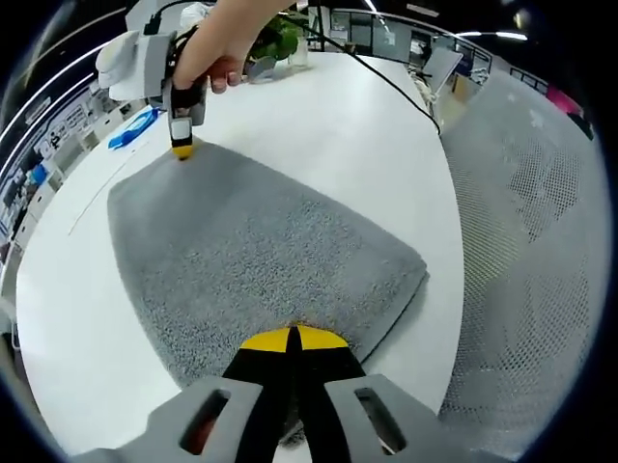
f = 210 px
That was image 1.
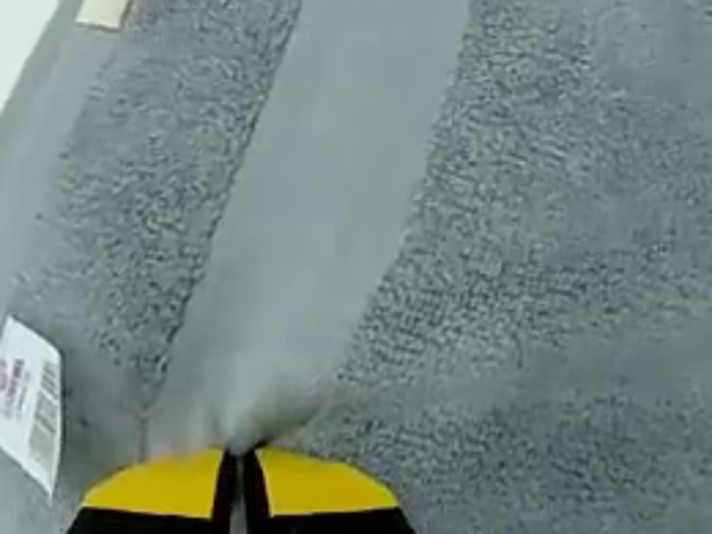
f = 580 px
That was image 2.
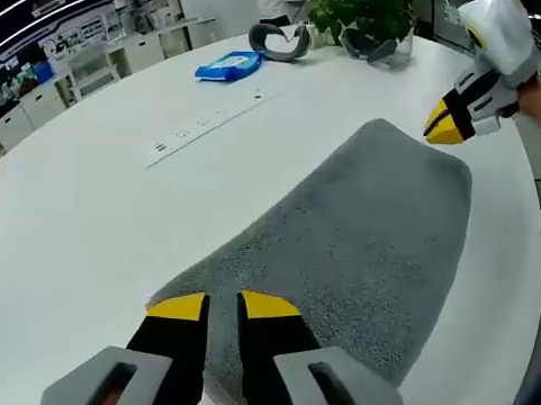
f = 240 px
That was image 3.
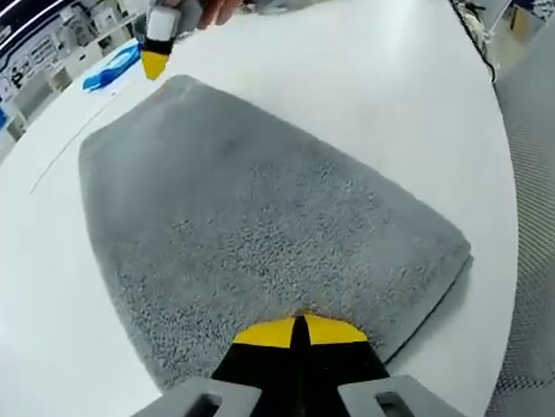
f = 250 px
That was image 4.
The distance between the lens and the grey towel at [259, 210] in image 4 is 0.154 metres.
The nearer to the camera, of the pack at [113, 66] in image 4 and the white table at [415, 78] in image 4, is the white table.
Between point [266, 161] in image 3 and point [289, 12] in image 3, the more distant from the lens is point [289, 12] in image 3.
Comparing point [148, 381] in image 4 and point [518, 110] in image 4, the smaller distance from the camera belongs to point [148, 381] in image 4.
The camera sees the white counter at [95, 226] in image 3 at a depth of 0.225 metres.
